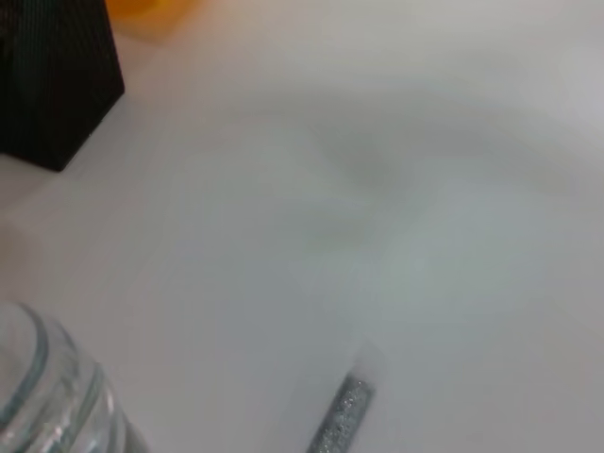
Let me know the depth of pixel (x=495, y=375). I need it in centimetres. The depth is 26.5 cm.
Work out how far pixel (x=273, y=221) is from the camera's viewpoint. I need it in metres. 0.304 m.
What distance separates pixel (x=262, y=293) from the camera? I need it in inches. About 11.0 in.
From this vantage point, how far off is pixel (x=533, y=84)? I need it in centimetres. Estimated at 38.3 cm.
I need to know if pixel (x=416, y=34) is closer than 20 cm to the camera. No
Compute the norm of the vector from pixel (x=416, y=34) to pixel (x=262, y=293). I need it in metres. Straight line: 0.232 m.
